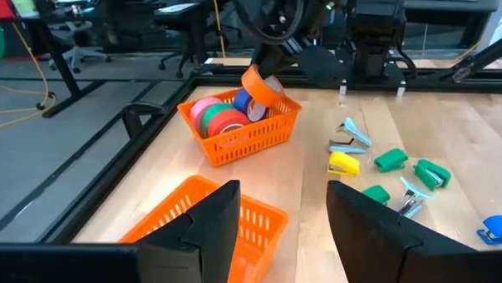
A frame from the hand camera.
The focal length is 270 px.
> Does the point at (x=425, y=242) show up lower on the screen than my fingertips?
Yes.
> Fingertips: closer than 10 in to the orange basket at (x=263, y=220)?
Yes.
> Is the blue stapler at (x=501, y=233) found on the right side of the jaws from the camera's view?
Yes.
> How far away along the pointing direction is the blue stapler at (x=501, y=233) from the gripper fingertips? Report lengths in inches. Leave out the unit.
4.3
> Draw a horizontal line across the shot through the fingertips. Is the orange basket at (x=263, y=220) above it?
No.
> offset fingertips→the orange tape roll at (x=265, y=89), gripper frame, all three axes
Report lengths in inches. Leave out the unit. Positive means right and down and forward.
0.0, -0.1, 10.7
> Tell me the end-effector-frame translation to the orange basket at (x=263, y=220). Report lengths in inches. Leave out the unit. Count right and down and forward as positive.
-0.2, 3.7, 4.4
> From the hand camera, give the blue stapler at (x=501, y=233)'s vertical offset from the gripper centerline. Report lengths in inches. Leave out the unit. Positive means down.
4.2
